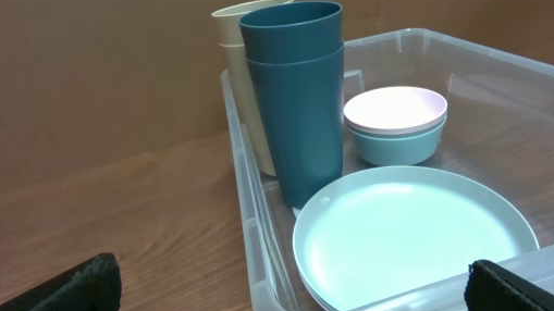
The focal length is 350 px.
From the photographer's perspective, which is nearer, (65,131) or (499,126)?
(499,126)

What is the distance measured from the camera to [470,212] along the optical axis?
31.2cm

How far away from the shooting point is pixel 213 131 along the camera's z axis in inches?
24.60

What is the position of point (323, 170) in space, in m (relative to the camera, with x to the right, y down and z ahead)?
(0.048, 0.015, 0.356)

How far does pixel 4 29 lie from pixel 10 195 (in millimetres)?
245

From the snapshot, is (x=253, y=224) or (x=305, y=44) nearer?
(x=253, y=224)

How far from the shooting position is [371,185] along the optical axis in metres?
0.356

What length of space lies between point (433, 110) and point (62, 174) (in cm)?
56.6

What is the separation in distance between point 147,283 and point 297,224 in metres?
0.159

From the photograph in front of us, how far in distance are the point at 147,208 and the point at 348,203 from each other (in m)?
0.260

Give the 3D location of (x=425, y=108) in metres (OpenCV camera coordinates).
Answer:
(0.171, -0.055, 0.396)

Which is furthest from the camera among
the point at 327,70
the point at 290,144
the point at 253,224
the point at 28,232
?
the point at 28,232

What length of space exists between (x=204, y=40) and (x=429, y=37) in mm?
332

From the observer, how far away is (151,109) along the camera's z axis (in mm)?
580

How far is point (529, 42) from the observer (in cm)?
72.6

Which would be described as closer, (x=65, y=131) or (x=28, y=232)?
(x=28, y=232)

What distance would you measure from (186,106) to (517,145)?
0.471 meters

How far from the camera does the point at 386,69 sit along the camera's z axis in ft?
1.556

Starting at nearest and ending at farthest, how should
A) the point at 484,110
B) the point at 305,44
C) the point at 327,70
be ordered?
the point at 305,44 < the point at 327,70 < the point at 484,110

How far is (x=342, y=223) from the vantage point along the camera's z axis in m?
0.331

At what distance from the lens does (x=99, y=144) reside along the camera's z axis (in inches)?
22.96

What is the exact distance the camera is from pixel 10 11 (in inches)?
18.78

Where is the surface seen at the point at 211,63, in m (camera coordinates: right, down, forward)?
(-0.104, -0.149, 0.573)
